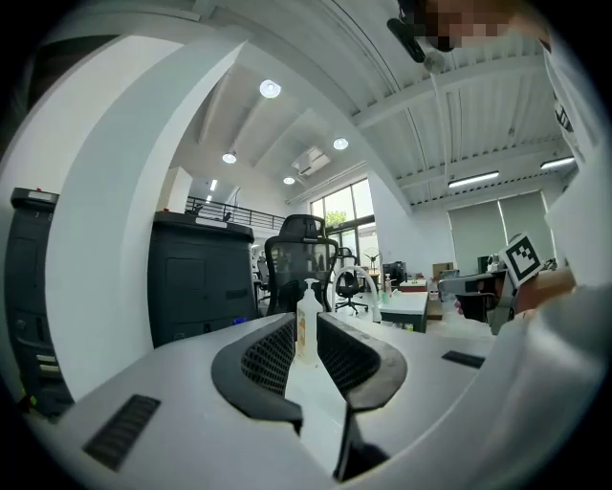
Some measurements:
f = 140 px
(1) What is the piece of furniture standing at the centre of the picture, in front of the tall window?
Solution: An office chair
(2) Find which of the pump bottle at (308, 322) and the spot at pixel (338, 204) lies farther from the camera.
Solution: the spot at pixel (338, 204)
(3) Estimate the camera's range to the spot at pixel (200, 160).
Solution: around 14.7 feet
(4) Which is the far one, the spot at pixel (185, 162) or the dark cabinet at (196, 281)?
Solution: the spot at pixel (185, 162)
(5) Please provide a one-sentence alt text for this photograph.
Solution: A fisheye view from a gripper shows a pump bottle between its jaws in a bright office with high ceilings.
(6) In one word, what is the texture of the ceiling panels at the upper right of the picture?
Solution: Corrugated
